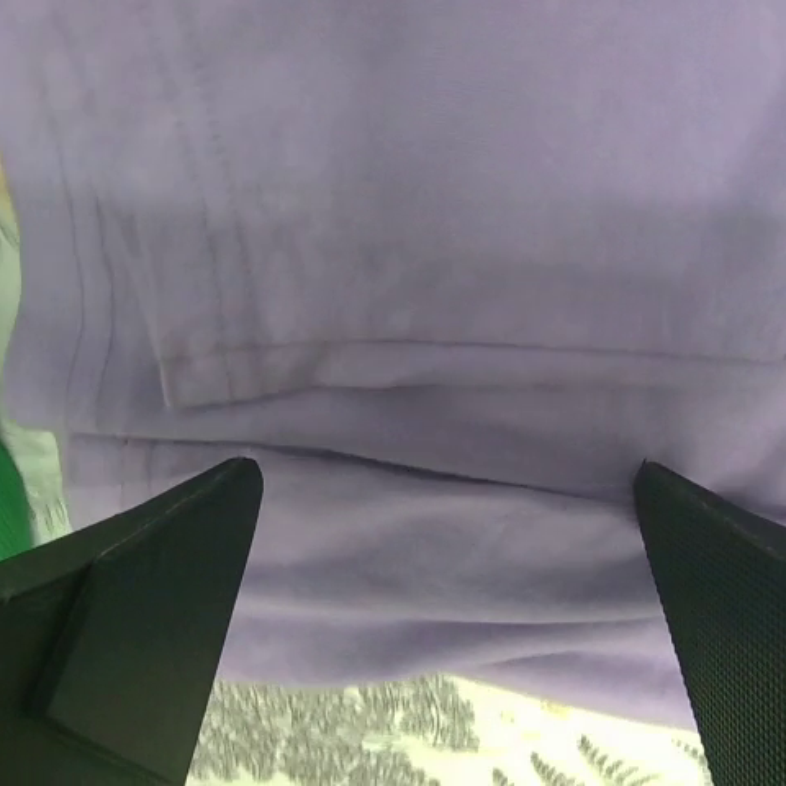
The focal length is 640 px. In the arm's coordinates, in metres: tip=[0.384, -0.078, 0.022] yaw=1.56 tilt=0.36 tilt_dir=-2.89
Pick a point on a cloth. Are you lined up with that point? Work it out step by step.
Cloth: pixel (452, 261)
Where the gripper would land: (443, 476)
Error right in the image: about 0.001 m
Error up in the image: about 0.049 m
Image right, in the arm's axes = (cos(yaw), sin(yaw)) = (cos(1.56), sin(1.56)) = (0.011, 1.000)
Image up, in the arm's axes = (-sin(yaw), cos(yaw)) = (-1.000, 0.011)
Move = error right * image right + error up * image up = 0.001 * (0.011, 1.000) + 0.049 * (-1.000, 0.011) = (-0.049, 0.002) m
New position = tip + move = (0.384, -0.078) + (-0.049, 0.002) = (0.335, -0.076) m
Length of the move = sqrt((-0.049)^2 + 0.002^2) = 0.049 m
Lined up (within 0.02 m)? 0.049 >= 0.02, so no
